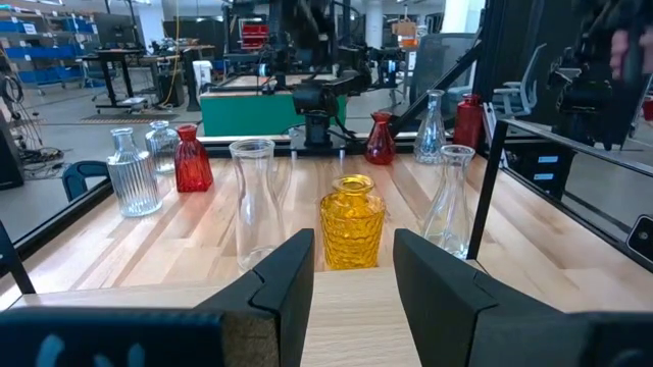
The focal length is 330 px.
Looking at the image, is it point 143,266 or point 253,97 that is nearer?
point 143,266

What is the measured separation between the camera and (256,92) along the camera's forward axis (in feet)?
5.622

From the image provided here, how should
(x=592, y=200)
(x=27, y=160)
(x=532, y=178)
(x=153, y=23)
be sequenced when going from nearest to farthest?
(x=532, y=178), (x=592, y=200), (x=27, y=160), (x=153, y=23)

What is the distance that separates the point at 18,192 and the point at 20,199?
7.03 inches

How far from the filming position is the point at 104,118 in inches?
185.00

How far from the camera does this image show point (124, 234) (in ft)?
1.479

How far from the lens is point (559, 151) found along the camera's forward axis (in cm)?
74.9

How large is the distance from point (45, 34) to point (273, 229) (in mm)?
6281

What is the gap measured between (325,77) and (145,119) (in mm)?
4730

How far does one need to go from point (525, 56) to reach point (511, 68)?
0.599 ft

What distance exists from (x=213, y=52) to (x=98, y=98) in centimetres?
216.5

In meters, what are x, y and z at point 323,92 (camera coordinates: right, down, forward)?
(-0.009, -0.194, 0.680)

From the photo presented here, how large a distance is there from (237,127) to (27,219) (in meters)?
1.820

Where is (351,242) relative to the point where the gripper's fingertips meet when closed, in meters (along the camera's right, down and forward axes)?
(0.014, 0.040, 0.241)

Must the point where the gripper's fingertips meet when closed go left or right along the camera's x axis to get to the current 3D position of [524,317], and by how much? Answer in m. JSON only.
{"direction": "right", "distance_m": 0.020}

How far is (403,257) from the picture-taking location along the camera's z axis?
0.094 metres

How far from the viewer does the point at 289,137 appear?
2.700 feet

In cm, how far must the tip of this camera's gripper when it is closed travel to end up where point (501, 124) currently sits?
21.4

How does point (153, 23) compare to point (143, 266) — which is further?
point (153, 23)

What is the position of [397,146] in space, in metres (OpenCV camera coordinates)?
(0.155, -0.090, 0.742)

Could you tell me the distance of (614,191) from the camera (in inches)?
98.69

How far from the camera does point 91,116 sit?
472.9 cm

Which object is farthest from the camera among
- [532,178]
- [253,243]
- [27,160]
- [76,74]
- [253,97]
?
[76,74]

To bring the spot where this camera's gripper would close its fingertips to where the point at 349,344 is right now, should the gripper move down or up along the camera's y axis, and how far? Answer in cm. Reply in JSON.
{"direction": "down", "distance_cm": 9.0}

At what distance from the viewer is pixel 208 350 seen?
0.116 ft

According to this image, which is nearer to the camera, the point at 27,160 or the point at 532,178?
the point at 532,178

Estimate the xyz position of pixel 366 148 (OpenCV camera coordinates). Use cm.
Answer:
(8.2, -8.1, 70.6)
